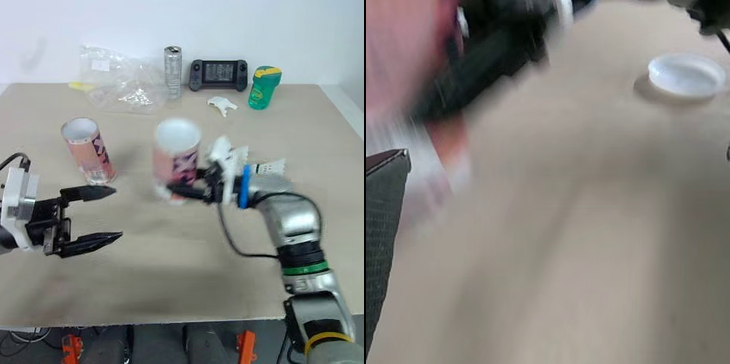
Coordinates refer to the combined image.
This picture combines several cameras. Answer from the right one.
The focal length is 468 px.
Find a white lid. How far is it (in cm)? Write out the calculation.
Pixel: (684, 76)
Opposite edges: (650, 72), (724, 79)
Apparent size = sqrt((724 - 650)^2 + (79 - 72)^2) = 74 px
Actual size ≈ 6.5 cm
Distance from the camera = focal length * actual size / apparent size = 468 * 6.5 / 74 = 41.1 cm
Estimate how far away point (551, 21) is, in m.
0.225
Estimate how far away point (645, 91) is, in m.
0.387
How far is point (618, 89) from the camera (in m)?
0.388
